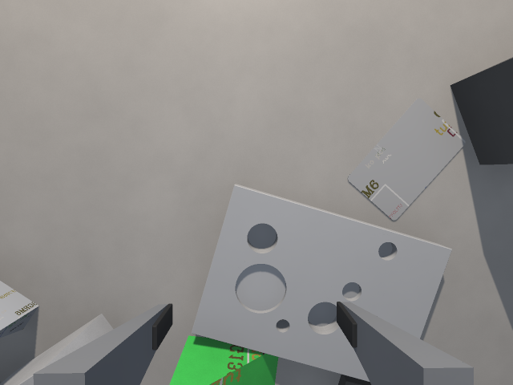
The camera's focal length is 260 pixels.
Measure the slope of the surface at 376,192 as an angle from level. 0°.
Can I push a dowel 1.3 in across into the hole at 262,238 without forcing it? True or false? False.
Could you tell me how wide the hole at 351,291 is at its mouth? 0.6 in.
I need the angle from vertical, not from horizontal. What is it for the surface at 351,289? 90°.
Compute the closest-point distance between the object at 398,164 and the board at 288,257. 0.3 in.
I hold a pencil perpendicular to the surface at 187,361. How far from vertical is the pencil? 90°.
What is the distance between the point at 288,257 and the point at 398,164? 4.6 in.
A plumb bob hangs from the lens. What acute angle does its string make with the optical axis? 5°.
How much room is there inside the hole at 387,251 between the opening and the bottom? 0.3 in.
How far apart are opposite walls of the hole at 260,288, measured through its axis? 1.6 in.
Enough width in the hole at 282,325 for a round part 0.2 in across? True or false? True.
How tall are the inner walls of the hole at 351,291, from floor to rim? 0.2 in.
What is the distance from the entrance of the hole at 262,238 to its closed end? 0.5 in.
